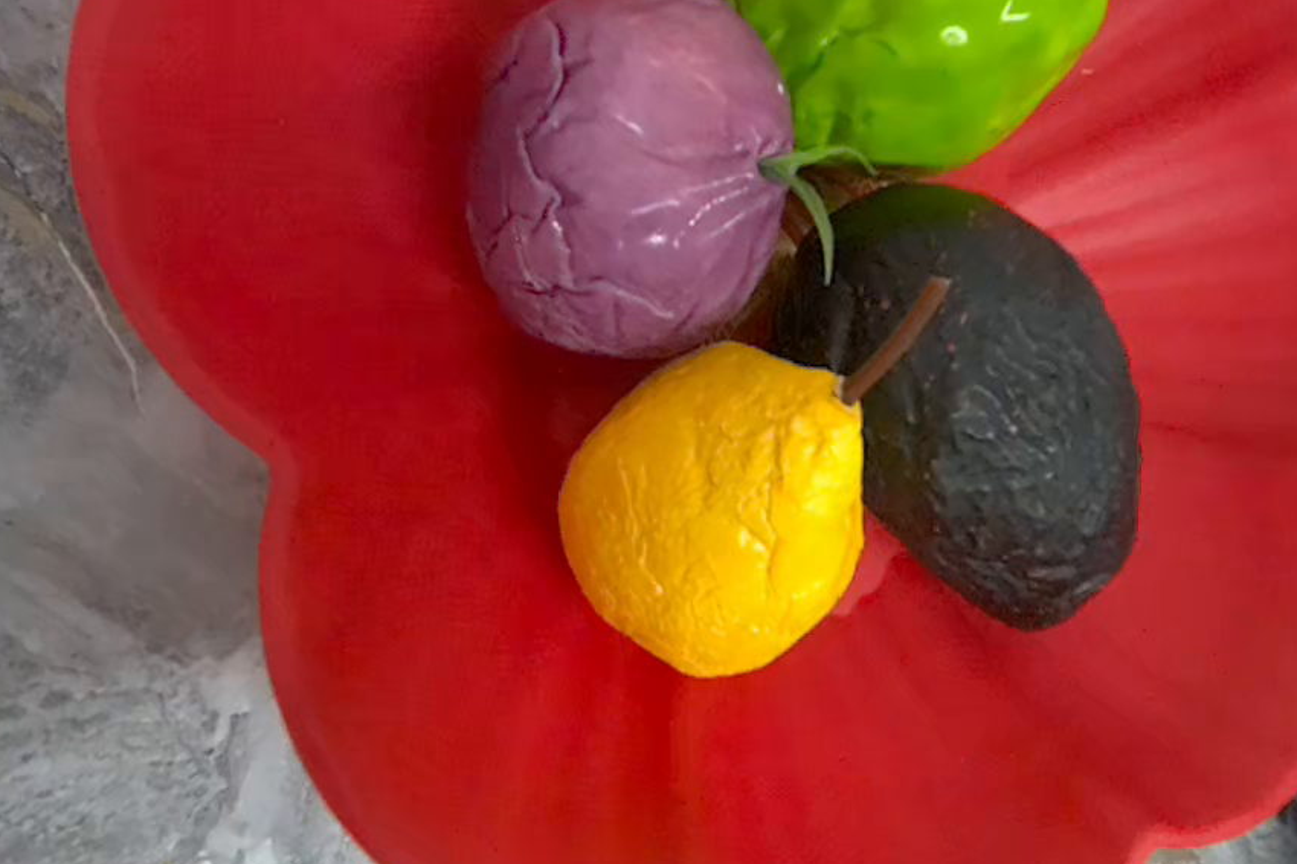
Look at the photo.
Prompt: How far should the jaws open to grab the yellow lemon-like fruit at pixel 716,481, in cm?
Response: Approximately 5.3 cm

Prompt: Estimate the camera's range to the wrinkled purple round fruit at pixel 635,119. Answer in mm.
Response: Approximately 153 mm

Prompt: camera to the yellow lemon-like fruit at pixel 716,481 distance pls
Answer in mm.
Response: Approximately 160 mm

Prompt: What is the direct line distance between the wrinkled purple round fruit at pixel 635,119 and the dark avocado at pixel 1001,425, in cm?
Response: Approximately 7.8 cm

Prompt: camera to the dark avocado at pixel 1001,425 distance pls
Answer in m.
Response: Approximately 0.178 m

